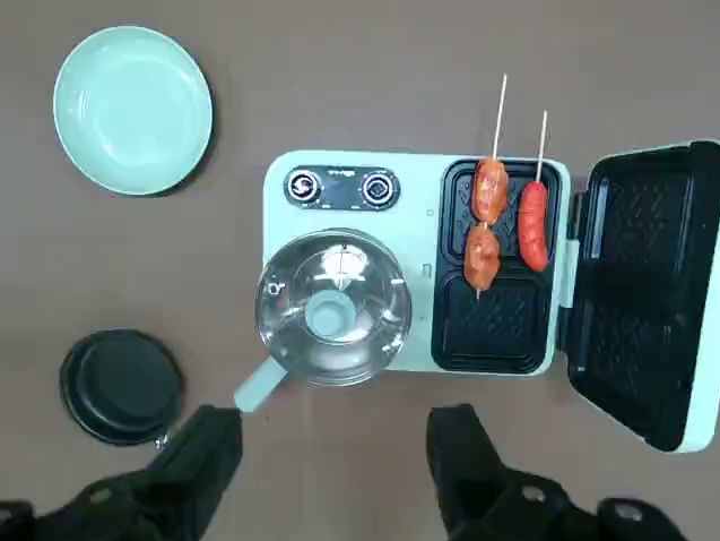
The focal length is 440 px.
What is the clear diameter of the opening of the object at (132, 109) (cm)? 18.7
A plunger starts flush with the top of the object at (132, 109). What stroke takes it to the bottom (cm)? 1.9
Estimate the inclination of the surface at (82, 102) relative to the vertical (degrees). 64
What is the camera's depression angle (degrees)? 82
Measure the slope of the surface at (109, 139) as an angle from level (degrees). 3
